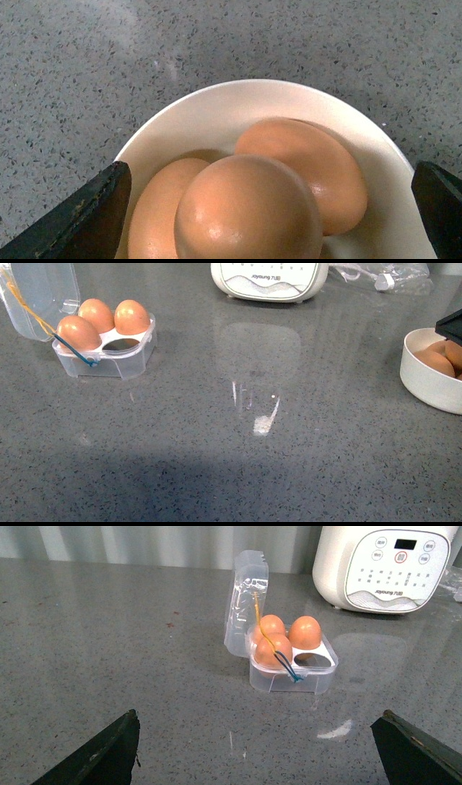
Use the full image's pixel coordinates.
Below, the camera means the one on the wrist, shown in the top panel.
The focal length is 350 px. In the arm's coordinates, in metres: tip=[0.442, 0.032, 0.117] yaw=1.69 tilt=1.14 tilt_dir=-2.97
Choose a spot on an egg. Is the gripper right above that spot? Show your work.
Egg: at (249, 228)
Where the gripper would land: (263, 171)
Gap right in the image ≈ -0.003 m
Gap up in the image ≈ -0.019 m
Image right, in the arm's axes = (cos(yaw), sin(yaw)) = (cos(1.69), sin(1.69)) = (-0.119, 0.993)
Image up, in the arm's axes = (-sin(yaw), cos(yaw)) = (-0.993, -0.119)
Move = gap right × image right + gap up × image up = -0.003 × (-0.119, 0.993) + (-0.019) × (-0.993, -0.119) = (0.019, -0.001) m
Goal = tip + move = (0.442, 0.032) + (0.019, -0.001) = (0.461, 0.031) m
Distance to move = √(0.019² + (-0.001)²) = 0.019 m
Lined up (within 0.02 m)? 0.019 < 0.02, so yes
